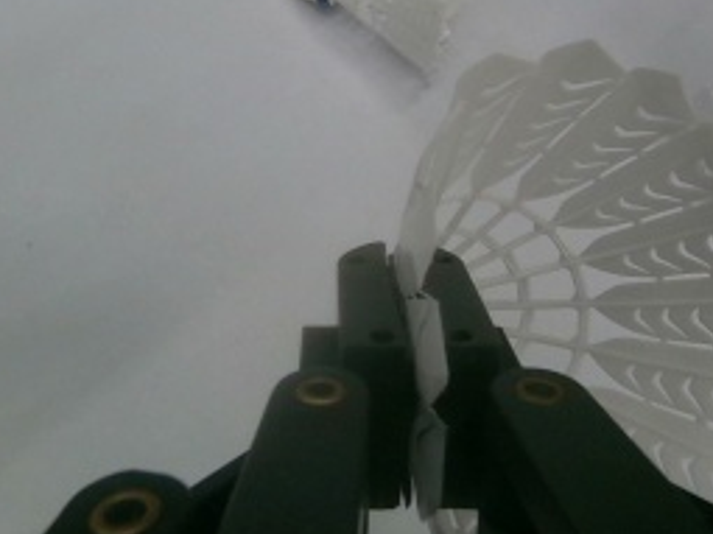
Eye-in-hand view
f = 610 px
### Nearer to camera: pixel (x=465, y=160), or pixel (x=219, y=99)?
Pixel (x=465, y=160)

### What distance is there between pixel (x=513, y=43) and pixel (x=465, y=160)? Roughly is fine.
~21 cm

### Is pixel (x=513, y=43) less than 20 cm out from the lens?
Nope

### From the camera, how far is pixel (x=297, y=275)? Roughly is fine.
~23 cm

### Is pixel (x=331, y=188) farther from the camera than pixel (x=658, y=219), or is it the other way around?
Pixel (x=331, y=188)

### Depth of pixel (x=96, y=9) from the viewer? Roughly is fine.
~24 cm

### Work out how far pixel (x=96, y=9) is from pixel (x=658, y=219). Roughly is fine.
~23 cm

